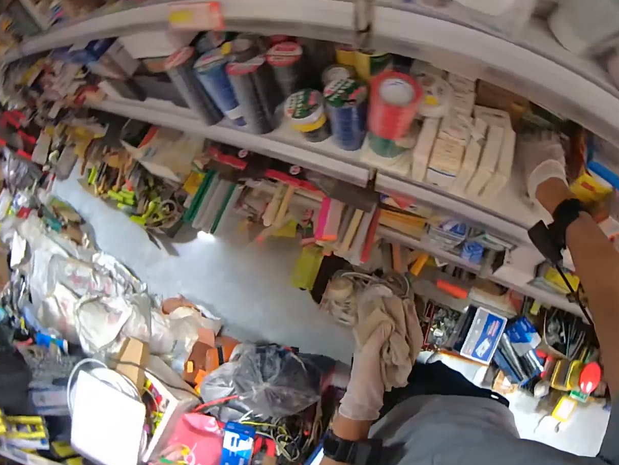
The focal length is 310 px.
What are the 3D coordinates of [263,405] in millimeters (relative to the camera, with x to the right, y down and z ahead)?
(-155, 560, 898)

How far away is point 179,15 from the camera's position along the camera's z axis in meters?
0.300

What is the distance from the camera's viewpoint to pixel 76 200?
74.85 inches

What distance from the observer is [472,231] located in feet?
2.308

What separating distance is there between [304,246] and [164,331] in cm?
79.5

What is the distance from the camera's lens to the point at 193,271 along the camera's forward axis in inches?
61.30

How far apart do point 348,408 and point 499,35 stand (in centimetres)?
45.6

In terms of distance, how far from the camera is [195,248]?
1.530 metres

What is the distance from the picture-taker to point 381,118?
0.429 metres

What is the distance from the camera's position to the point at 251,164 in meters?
0.837

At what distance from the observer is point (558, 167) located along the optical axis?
14.31 inches

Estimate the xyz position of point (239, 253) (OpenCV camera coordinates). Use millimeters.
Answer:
(-325, 97, 1425)

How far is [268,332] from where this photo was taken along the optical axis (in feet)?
4.941

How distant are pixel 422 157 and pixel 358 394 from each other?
1.180ft

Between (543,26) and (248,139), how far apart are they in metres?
0.576

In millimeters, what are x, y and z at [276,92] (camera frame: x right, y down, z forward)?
(-63, -253, 527)
